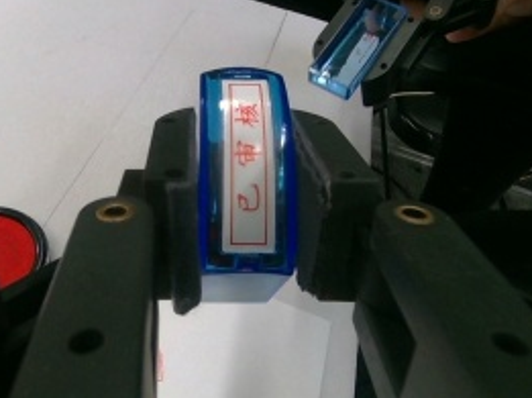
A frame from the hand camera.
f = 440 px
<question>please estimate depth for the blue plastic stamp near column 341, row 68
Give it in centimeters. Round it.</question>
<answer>21 centimeters</answer>
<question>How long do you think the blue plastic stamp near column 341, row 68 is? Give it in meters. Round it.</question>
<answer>0.05 meters</answer>
